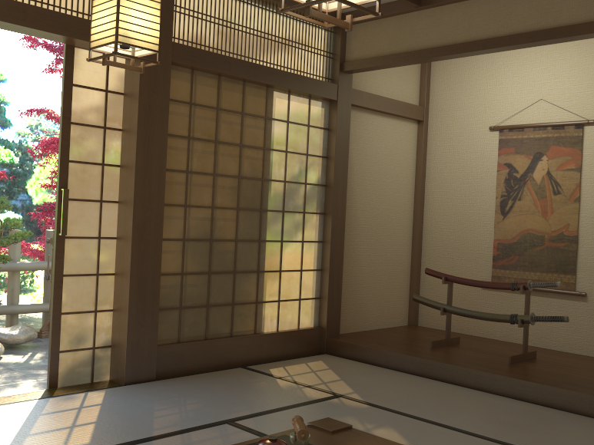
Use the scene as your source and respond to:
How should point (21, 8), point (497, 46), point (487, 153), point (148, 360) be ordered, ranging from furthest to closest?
point (487, 153)
point (497, 46)
point (148, 360)
point (21, 8)

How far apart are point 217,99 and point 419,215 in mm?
2766

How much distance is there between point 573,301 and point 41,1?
4.83 meters

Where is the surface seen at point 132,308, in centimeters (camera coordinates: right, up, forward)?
(-111, -58, 455)

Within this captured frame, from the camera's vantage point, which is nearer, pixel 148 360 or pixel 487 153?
pixel 148 360

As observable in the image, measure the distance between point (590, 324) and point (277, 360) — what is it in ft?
8.74

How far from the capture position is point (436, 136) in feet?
22.9

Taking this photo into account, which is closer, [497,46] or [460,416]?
[460,416]

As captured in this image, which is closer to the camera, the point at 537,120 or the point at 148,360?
the point at 148,360

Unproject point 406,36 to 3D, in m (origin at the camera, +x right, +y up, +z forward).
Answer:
(0.89, 1.52, 5.61)

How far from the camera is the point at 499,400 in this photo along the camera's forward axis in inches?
186

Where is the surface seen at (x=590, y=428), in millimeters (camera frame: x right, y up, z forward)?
(1755, -1235, 4194)

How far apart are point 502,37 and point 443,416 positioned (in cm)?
270

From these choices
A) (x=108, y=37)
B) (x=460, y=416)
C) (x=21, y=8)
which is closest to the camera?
(x=108, y=37)

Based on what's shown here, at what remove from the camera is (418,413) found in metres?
4.27

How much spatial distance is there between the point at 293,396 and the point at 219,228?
142 centimetres

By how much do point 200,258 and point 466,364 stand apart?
2.16 metres

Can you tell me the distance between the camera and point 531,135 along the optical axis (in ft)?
20.6

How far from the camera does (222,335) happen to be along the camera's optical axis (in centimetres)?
526

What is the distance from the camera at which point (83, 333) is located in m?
4.51

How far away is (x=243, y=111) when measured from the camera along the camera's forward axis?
5.32m

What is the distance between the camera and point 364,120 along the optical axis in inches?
252

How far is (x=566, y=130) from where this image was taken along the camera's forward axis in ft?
19.9
